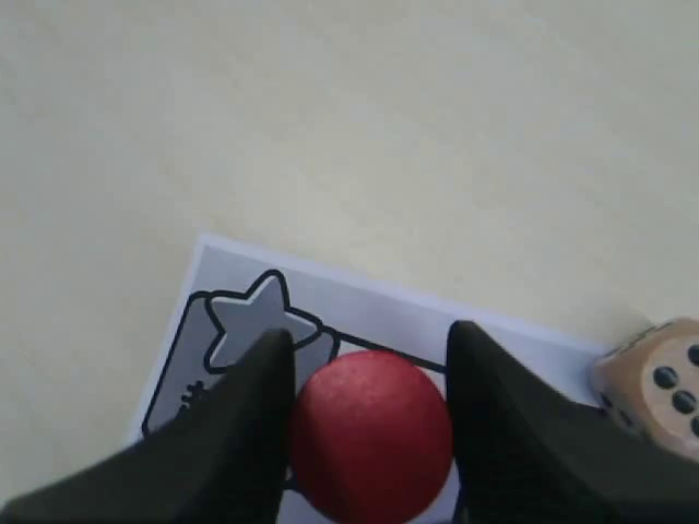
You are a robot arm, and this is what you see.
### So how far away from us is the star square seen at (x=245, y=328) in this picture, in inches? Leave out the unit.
7.1

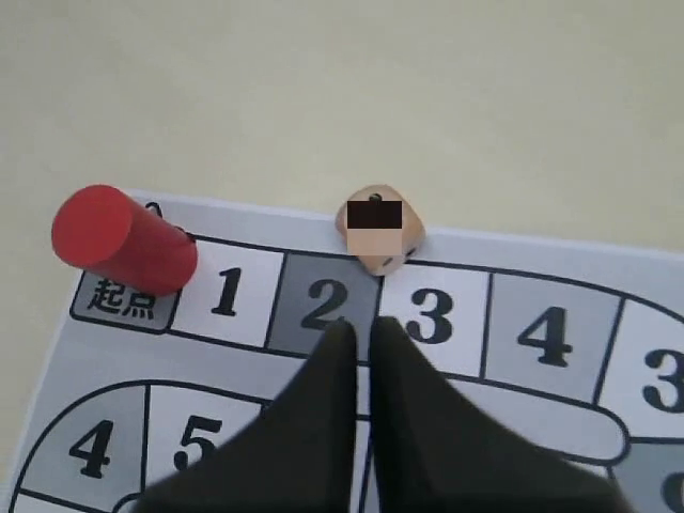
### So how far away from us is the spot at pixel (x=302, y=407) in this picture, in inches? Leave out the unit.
3.1

